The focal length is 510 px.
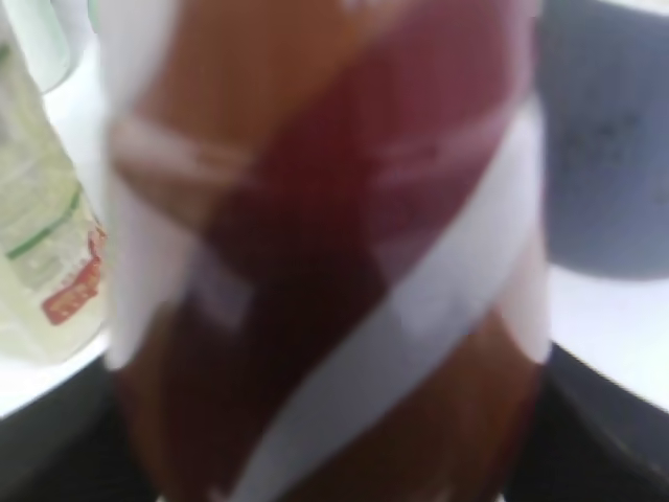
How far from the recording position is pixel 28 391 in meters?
0.134

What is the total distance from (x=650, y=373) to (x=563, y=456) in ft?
0.282

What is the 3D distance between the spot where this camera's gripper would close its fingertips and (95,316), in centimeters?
6.8

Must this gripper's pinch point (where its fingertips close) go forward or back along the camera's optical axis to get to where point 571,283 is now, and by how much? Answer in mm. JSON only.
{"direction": "forward", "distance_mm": 36}

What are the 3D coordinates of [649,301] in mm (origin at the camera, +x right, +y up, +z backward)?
(92, -20, -152)

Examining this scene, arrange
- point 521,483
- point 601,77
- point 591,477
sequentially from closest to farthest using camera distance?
1. point 591,477
2. point 521,483
3. point 601,77

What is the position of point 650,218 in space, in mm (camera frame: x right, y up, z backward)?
(84, 4, -138)

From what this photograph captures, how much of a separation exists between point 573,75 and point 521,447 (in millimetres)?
94

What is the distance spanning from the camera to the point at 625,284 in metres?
0.155

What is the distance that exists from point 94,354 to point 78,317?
0.046 feet

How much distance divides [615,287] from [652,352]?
0.075 feet

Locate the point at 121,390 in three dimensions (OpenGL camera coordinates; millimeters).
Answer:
(-34, -25, -82)

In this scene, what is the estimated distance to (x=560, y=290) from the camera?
0.156 metres

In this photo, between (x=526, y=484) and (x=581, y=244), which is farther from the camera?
(x=581, y=244)

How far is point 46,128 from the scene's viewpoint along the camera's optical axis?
11.5 centimetres

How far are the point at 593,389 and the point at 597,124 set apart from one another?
76mm

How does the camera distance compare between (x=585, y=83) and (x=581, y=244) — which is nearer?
(x=585, y=83)

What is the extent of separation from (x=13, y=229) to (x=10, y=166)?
14 millimetres

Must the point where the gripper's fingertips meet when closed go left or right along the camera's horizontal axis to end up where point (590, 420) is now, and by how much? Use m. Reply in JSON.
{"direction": "right", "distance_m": 0.036}

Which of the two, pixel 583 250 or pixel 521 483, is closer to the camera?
pixel 521 483

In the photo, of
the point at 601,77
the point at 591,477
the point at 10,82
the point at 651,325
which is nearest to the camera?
the point at 591,477

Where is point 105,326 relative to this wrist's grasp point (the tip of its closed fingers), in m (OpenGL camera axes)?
(-0.065, -0.002, -0.027)

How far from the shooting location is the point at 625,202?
138mm

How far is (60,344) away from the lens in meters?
0.134

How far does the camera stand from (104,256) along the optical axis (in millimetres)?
141

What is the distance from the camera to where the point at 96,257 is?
0.137m

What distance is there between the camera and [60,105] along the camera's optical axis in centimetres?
23.1
